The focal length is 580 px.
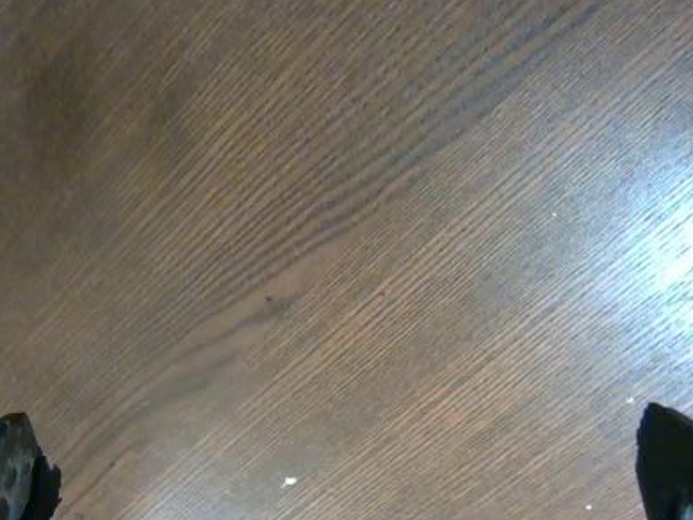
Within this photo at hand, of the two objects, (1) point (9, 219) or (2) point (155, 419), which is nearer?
(1) point (9, 219)

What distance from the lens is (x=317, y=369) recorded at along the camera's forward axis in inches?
9.81

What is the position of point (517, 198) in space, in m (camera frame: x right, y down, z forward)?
(0.066, -0.024, 0.226)

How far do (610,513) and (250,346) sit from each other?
17.7 cm

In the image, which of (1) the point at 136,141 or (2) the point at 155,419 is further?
(2) the point at 155,419

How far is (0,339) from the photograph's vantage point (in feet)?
0.811

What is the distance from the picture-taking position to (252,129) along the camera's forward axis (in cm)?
21.9

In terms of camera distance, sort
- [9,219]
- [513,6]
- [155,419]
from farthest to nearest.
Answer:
[155,419] → [9,219] → [513,6]

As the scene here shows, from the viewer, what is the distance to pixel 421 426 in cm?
25.6

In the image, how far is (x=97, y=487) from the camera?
0.883 ft

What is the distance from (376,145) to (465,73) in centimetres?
4.2

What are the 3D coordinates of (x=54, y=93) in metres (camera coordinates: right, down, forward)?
(-0.114, -0.065, 0.216)

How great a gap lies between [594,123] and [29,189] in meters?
0.223

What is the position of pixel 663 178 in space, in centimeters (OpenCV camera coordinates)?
(12.0, -3.1, 22.3)

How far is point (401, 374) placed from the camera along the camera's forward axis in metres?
0.249

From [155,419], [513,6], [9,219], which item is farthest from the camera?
[155,419]

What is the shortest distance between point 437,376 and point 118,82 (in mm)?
175

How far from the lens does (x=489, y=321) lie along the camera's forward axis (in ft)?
0.791

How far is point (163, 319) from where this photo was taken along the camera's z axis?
243 millimetres

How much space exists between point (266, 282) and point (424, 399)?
0.085m

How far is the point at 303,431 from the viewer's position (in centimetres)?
25.8

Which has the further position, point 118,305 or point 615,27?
point 118,305

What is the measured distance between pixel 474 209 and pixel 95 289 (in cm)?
16.0
